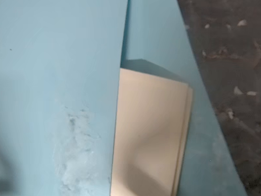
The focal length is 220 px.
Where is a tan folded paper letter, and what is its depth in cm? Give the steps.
Location: (148, 157)
Endpoints: (112, 180), (177, 186)
Apparent span = sqrt((177 - 112)**2 + (186 - 180)**2) = 65 px
True span ~ 3.6 cm
Distance from the camera = focal length * true span / apparent span = 220 * 3.6 / 65 = 12.2 cm
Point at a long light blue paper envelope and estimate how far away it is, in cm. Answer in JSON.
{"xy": [46, 71], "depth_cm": 13.2}
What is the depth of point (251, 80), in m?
0.096
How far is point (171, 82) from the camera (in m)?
0.106
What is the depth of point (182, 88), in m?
0.105
